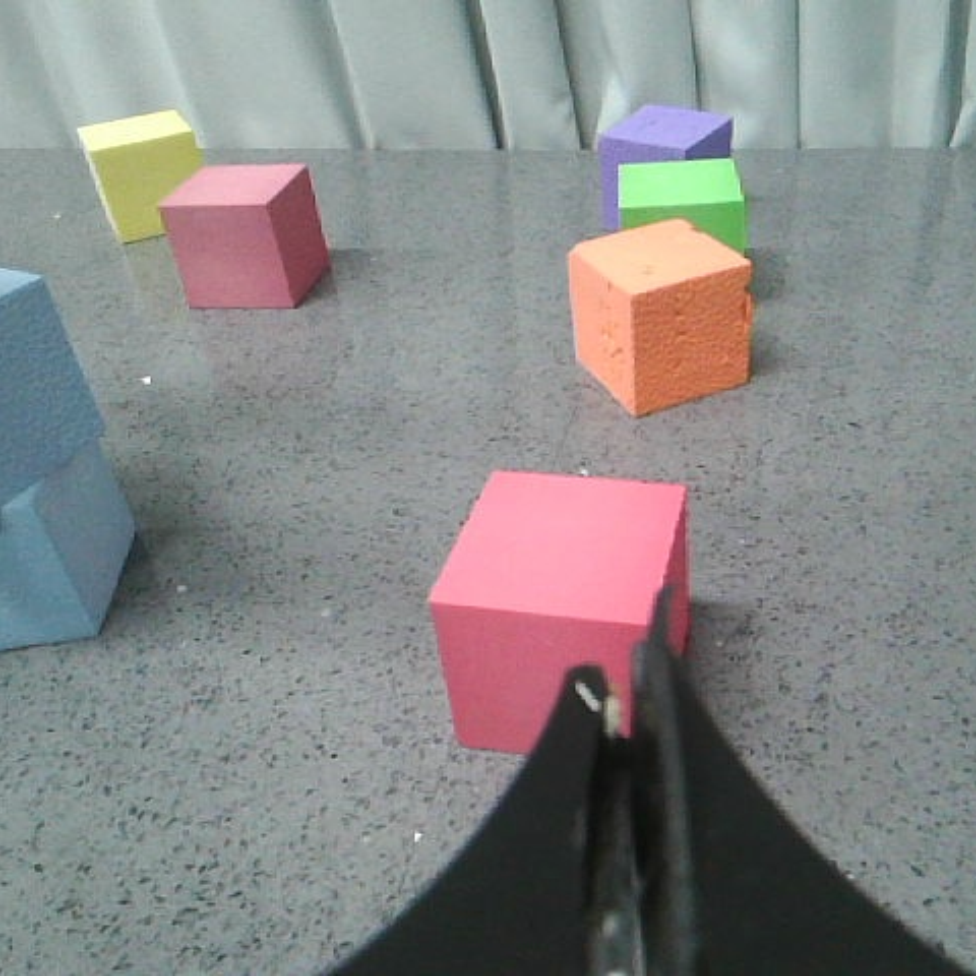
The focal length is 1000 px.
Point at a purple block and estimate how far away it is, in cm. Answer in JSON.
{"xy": [661, 133], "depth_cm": 58.1}
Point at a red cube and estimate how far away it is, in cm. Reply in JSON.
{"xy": [245, 234], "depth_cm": 52.9}
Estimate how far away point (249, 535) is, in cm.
39.2
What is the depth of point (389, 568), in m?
0.372
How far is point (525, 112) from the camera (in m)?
0.738
